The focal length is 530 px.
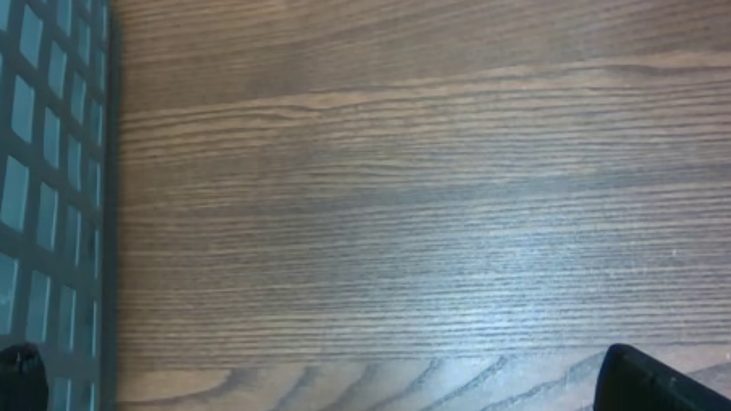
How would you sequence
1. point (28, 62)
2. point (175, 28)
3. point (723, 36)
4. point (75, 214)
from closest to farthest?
point (28, 62) < point (75, 214) < point (723, 36) < point (175, 28)

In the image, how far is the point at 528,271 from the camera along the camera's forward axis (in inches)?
10.92

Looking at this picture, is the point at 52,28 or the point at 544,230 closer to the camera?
the point at 52,28

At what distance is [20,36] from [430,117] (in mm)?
212

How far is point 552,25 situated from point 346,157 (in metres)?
0.152

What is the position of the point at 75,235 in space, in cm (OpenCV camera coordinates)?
(-12.8, 1.3, 22.0)

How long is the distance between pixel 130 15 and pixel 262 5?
9.8cm

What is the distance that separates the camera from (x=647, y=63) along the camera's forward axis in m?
0.317

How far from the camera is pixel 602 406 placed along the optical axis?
91 millimetres

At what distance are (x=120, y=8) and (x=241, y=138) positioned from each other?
15.0 cm

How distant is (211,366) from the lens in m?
0.268

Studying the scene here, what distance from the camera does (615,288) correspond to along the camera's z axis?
272 mm

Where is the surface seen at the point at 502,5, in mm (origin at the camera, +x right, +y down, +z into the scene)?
(86, -127, 338)

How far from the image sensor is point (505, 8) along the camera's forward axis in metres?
0.337

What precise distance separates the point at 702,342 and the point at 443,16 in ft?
0.741

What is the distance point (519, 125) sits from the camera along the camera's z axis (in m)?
0.307

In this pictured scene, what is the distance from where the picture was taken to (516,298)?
0.273 m

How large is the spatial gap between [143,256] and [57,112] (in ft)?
0.338

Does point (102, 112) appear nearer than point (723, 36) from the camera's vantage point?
Yes

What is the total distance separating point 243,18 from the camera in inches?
13.72

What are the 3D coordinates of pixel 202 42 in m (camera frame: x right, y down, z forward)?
(-0.111, -0.110, 0.343)

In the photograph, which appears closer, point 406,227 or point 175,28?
point 406,227

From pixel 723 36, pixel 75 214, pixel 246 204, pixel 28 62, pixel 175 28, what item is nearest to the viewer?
pixel 28 62
